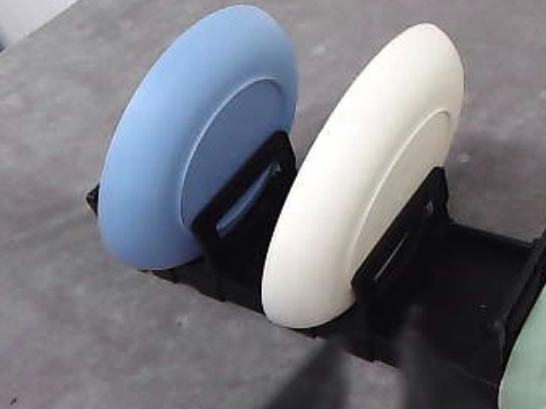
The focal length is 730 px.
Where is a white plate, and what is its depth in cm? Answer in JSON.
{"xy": [386, 134], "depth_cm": 37.0}
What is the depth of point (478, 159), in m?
0.586
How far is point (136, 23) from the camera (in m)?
0.907
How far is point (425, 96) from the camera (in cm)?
39.2
